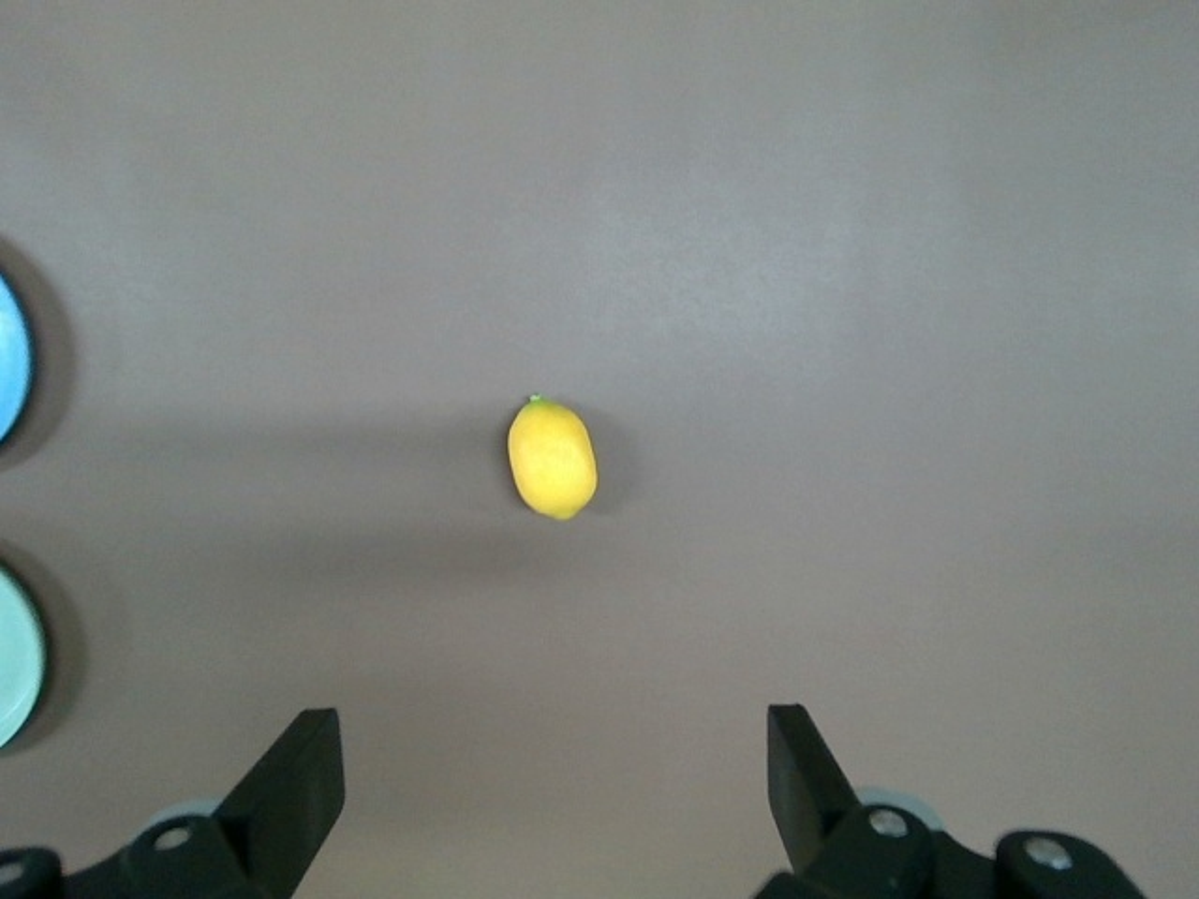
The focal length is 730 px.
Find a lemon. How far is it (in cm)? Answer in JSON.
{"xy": [551, 454], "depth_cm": 50.7}
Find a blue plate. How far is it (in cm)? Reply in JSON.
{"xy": [14, 328], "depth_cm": 53.1}
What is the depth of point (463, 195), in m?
0.53
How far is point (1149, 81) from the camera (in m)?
0.52
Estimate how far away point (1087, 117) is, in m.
0.52
